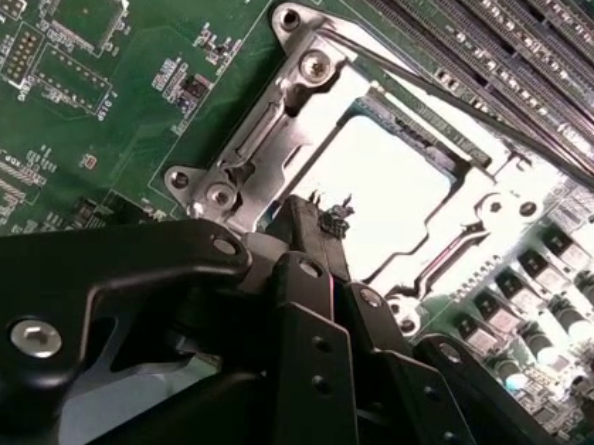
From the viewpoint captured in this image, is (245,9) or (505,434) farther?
(245,9)

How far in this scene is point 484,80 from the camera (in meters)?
0.161

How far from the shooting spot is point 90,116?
0.533ft

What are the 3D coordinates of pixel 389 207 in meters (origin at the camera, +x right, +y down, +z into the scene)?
(0.028, -0.004, 0.171)

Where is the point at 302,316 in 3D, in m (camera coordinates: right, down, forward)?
(0.001, 0.017, 0.098)

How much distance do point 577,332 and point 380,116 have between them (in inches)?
4.10

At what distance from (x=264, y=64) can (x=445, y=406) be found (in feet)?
0.347

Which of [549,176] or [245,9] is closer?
[245,9]

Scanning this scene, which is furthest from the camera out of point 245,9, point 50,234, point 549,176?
point 549,176

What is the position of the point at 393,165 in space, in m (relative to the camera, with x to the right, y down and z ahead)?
(0.027, -0.016, 0.165)

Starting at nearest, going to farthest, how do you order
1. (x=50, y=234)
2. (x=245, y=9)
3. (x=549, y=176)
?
(x=50, y=234)
(x=245, y=9)
(x=549, y=176)

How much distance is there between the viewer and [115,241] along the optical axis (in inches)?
3.75

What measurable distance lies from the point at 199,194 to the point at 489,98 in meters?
0.087

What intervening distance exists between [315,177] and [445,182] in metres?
0.039

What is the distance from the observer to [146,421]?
0.070 m

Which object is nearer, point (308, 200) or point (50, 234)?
point (50, 234)

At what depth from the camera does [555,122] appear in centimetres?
16.8

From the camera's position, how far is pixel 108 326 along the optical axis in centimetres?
9.0

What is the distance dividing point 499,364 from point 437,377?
12.3 cm

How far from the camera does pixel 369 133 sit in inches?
6.30

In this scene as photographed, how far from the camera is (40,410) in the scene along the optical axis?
0.066 m

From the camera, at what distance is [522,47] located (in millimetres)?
157
